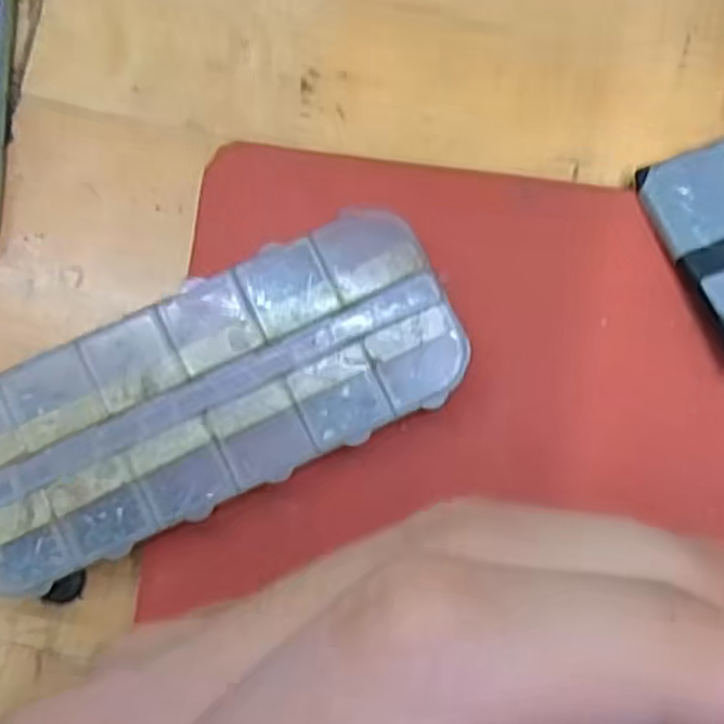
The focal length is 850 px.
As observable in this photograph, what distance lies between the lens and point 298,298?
0.207 m

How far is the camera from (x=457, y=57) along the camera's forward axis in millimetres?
235

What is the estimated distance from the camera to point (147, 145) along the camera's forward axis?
23.5cm

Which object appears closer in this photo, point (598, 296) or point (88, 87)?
point (598, 296)

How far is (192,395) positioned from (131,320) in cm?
2.3

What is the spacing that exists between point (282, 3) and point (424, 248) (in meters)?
0.084

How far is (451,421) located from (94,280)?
0.099 m

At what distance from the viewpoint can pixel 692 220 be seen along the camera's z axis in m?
0.210

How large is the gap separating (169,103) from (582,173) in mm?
111

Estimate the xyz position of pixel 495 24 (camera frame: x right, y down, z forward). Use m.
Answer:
(0.037, -0.091, 0.237)

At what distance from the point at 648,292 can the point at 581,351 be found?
24mm

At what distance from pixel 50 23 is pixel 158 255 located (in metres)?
0.071

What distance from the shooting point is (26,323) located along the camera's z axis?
22.7 centimetres

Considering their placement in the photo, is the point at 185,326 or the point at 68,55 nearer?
the point at 185,326

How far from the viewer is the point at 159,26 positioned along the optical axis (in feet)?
0.794

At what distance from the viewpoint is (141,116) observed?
237 millimetres

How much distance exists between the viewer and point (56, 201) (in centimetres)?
23.5

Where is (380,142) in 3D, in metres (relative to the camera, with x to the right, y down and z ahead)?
(0.005, -0.057, 0.229)

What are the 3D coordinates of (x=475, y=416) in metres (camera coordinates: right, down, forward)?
(0.028, 0.014, 0.210)

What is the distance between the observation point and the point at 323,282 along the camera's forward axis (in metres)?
0.207
